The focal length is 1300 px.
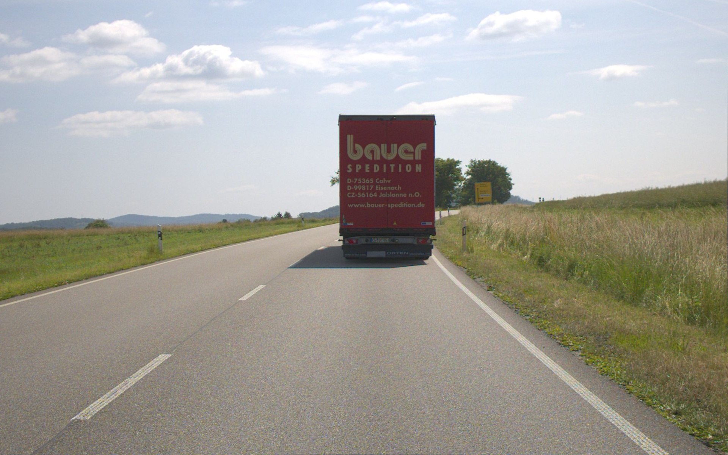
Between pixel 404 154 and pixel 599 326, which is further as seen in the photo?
pixel 404 154

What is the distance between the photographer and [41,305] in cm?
2100

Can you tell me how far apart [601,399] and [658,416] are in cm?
87

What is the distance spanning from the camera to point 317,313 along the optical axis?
61.9ft

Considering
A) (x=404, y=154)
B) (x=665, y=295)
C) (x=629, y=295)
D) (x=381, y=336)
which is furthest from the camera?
(x=404, y=154)

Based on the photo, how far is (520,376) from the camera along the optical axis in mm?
11916

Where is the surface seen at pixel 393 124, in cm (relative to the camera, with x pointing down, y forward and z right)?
(-253, 3361, 84)

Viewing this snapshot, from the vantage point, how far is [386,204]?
110 feet

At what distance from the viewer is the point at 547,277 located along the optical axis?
26.9 m

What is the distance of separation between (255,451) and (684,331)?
863 centimetres

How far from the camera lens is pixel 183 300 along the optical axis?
22013 millimetres

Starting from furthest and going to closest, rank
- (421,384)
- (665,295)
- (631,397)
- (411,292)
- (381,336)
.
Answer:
(411,292) > (665,295) > (381,336) > (421,384) > (631,397)

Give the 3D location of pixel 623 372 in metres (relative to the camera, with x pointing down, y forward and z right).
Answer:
(1.40, 12.19, 2.45)

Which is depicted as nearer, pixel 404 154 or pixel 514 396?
pixel 514 396

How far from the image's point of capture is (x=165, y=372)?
39.6 feet

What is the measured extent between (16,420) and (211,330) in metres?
6.66

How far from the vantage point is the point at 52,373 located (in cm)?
1228

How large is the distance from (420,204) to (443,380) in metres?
22.1

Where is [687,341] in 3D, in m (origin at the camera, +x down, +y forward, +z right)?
(1.32, 14.63, 3.67)

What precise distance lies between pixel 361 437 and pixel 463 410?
1402 mm

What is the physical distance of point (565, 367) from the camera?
41.2ft

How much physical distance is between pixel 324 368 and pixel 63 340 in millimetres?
4290

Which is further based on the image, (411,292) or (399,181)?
(399,181)
